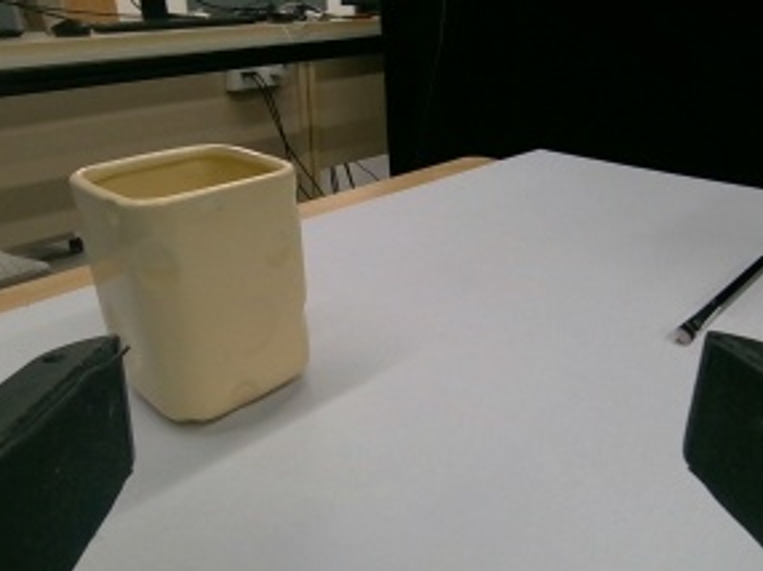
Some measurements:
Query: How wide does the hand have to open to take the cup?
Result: 0.098 metres
